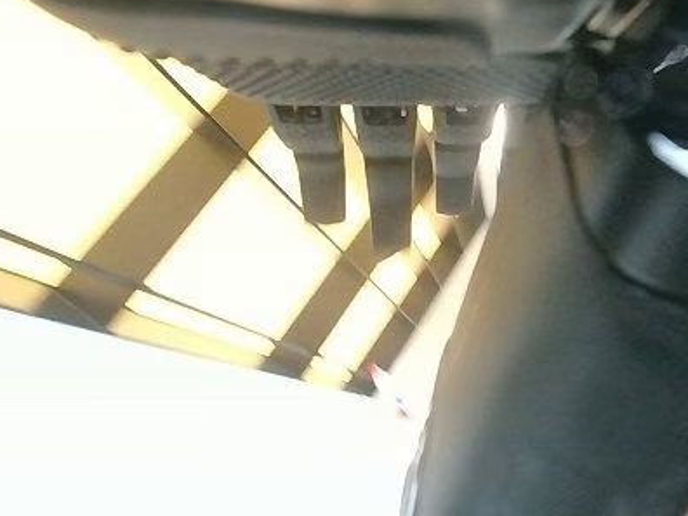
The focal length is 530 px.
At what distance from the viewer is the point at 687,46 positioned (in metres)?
0.05

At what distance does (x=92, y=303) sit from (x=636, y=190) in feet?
2.74

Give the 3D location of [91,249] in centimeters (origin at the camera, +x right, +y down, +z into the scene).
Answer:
(-32.4, -1.2, 77.8)

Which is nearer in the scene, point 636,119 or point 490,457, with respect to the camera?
point 636,119

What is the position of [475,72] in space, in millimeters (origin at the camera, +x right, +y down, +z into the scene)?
(15, -22, 61)

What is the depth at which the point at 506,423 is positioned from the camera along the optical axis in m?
0.07

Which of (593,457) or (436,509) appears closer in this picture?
(593,457)

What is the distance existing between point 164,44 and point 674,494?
80 mm

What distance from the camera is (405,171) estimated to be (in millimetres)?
150

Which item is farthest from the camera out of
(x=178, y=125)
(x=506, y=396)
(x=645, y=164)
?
(x=178, y=125)

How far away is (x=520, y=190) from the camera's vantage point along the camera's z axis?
2.37 inches

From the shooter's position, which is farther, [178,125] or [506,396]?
[178,125]

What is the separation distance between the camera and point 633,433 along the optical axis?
5.9 centimetres

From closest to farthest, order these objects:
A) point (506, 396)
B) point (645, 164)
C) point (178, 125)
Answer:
point (645, 164)
point (506, 396)
point (178, 125)

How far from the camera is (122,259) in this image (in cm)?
81.4

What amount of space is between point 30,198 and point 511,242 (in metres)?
0.74

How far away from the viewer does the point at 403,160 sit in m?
0.14

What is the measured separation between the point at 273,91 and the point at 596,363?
0.06 metres

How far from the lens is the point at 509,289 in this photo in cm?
6.4

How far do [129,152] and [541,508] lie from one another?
2.510ft

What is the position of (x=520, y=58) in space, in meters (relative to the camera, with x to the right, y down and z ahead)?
(0.020, -0.023, 0.057)

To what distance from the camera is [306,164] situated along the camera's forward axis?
0.14 m
